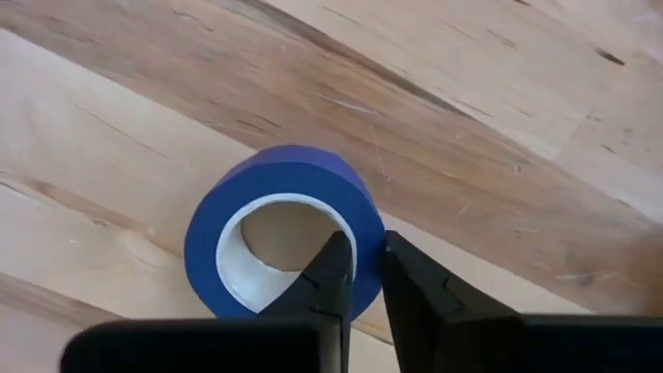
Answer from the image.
**What's the spatial distance between the point at (x=263, y=83) and the dark blue tape roll seen at (x=282, y=228)? (in centimeters)**
From the point at (x=263, y=83) to the dark blue tape roll seen at (x=282, y=228) it is 5.2 cm.

**How far into the scene is the dark blue tape roll seen at (x=282, y=228), counting from the camera? (in centimeters)**
The dark blue tape roll seen at (x=282, y=228) is at a depth of 12.7 cm.

**From where the camera sits, does the point at (x=86, y=310) lie nearer than the point at (x=210, y=57)?**
No

